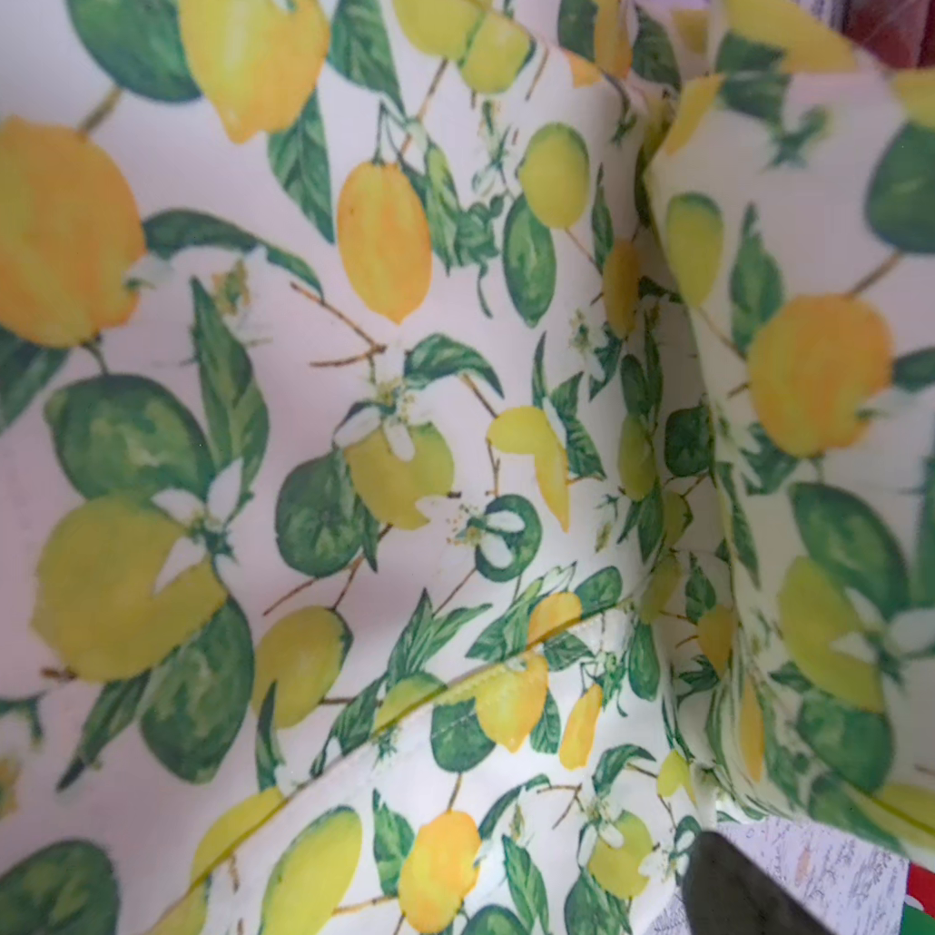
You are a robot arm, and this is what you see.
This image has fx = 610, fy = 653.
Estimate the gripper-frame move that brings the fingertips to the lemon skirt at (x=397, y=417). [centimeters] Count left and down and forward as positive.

[-0.2, -5.3, 4.4]

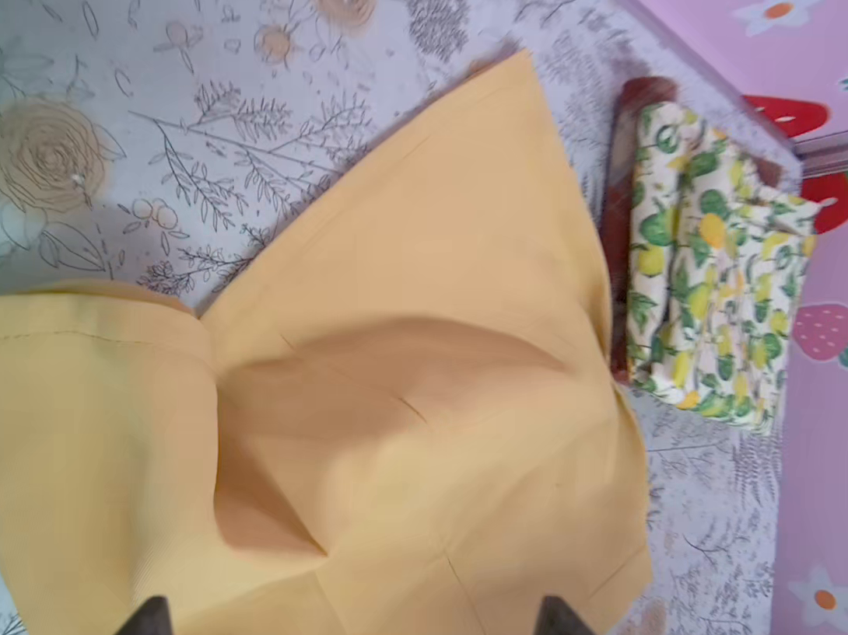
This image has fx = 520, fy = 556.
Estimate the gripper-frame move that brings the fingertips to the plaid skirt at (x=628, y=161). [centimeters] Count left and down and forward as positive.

[-20.6, -1.8, 33.2]

